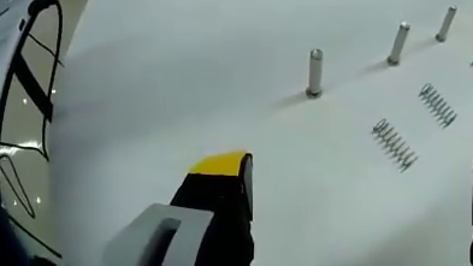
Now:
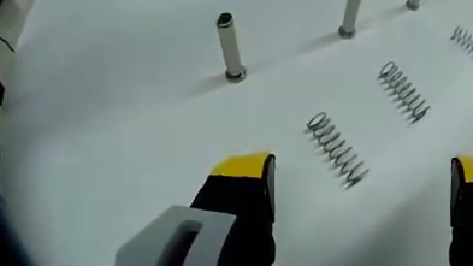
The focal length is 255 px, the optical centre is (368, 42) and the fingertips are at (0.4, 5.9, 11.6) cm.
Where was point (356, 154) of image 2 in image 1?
[408, 146]
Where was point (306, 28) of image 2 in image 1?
[357, 57]
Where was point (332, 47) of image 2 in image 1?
[383, 73]
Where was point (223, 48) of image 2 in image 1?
[310, 73]
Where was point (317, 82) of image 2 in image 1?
[375, 98]
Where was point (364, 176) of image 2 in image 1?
[413, 163]
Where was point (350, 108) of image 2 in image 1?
[401, 117]
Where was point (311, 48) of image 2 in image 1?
[365, 73]
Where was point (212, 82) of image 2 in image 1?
[292, 99]
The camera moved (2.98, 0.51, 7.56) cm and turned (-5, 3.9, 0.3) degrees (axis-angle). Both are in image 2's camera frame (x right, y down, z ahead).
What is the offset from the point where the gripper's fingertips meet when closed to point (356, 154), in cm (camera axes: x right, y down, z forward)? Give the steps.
In image 1: (408, 146)
Lens distortion: too large to triangulate
Depth ≈ 16.2 cm
Right of the camera ≈ -0.8 cm
Down from the camera ≈ 7.6 cm
From the fingertips = (right, down, depth) − fingertips = (-0.8, 7.6, 16.2) − (0.4, 5.9, 11.6) = (-1.2, 1.7, 4.6) cm
Between the fingers? no
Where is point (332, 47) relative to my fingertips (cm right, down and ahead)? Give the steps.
In image 1: (383, 73)
Lens distortion: small
Corrected for the turn = (383, 73) rotated by (5, -3.9, -0.3) degrees = (366, 51)
Disparity in x = 366 − 332 = 34 px
Pixels from centre = 366 − 368 = -2 px
Depth = (focal length × move right − pixels from centre × move ahead) / disparity = (255 × 2.98 − (-2) × 7.56) / 34 = (759.9 − (-15.12)) / 34 = 775.02 / 34 = 22.8 cm
Right of the camera = (x − centre x) × depth / focal length = (332 − 368) × 22.8 / 255 = -3.2 cm
Down from the camera = (y − centre y) × depth / focal length = (47 − 42) × 22.8 / 255 = 0.4 cm
From the fingertips = (right, down, depth) − fingertips = (-3.2, 0.4, 22.8) − (0.4, 5.9, 11.6) = (-3.6, -5.5, 11.2) cm
Between the fingers? no
